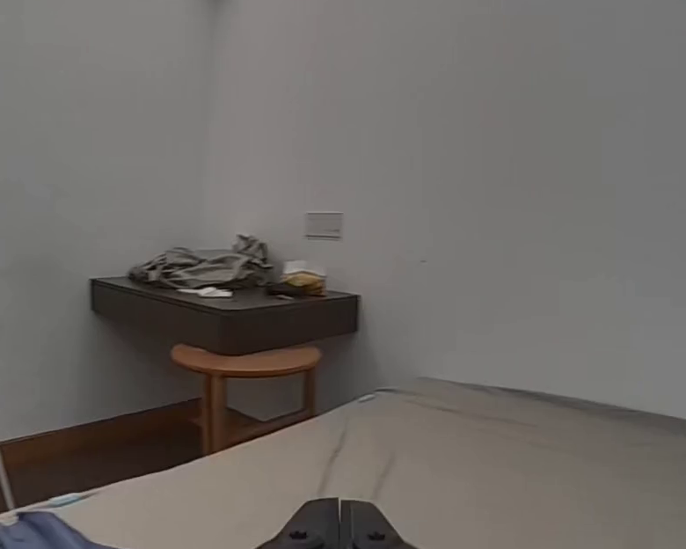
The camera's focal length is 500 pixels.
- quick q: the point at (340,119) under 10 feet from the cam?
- Yep.
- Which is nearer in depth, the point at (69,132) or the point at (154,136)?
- The point at (69,132).
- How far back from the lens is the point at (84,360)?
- 6.5 feet.
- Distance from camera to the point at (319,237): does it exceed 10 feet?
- Nope.
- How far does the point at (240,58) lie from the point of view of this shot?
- 7.3 feet.
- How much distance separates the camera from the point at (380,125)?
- 5.8 feet.
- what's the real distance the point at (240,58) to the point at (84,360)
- 5.1 feet.
